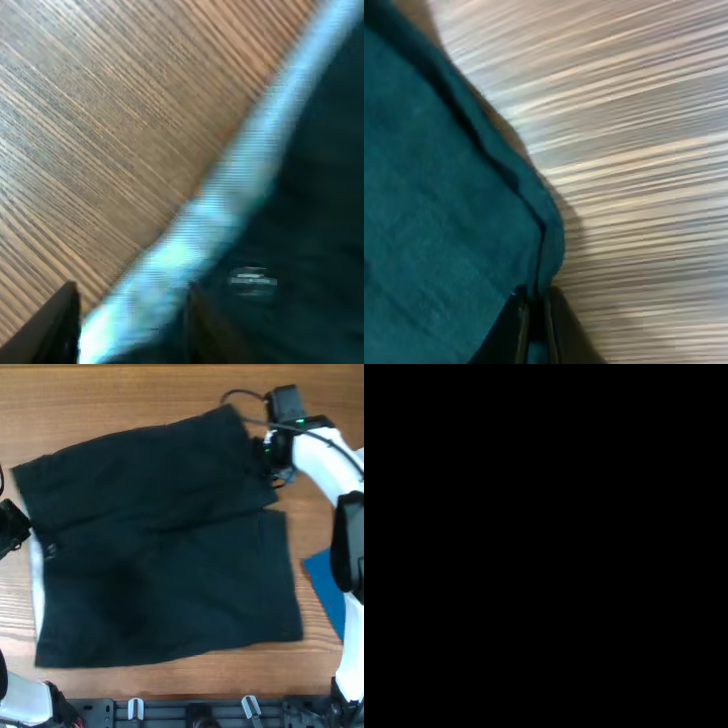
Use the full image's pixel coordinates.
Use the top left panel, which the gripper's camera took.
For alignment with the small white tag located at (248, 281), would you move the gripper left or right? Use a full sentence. With respect to the fingers, the small white tag located at (248, 281) is located on the right.
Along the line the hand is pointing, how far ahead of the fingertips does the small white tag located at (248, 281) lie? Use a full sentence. Counting only the direction the gripper points, the small white tag located at (248, 281) is ahead of the jaw tips by 0.063 metres.
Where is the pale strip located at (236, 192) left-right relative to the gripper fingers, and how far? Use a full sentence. The lateral shift required before the jaws line up with the pale strip located at (236, 192) is 0.050 metres to the right.
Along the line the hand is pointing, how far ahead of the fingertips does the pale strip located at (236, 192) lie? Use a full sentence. Depth-wise, along the approach, the pale strip located at (236, 192) lies in front of the fingers by 0.072 metres.
